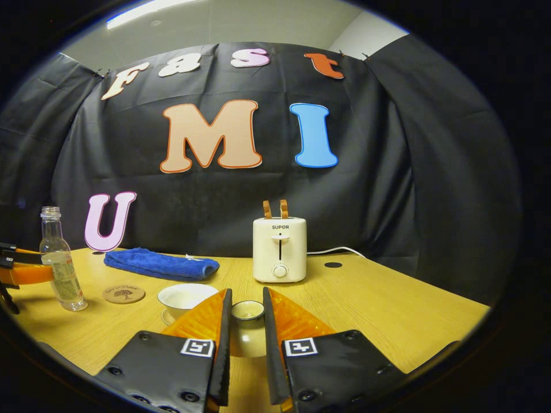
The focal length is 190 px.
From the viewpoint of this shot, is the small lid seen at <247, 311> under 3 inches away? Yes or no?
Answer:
no
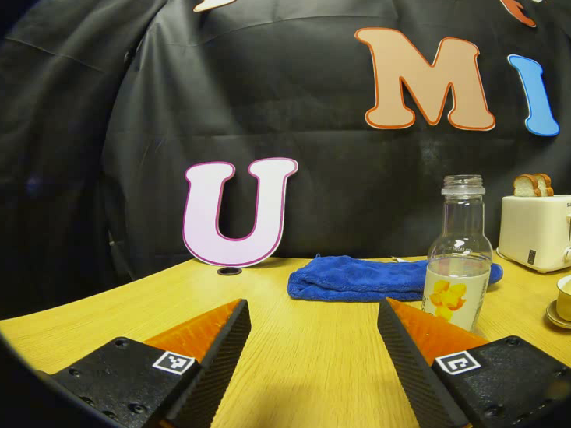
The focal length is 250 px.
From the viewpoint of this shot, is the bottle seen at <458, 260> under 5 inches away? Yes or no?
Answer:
no
